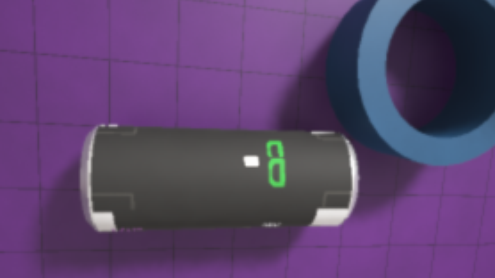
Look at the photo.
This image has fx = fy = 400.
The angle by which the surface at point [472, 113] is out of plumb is 0 deg.
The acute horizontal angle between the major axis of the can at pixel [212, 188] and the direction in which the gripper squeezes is 3 deg.
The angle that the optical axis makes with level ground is 80 deg.
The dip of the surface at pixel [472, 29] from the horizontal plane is 90 deg.
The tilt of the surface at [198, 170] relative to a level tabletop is 19 deg.
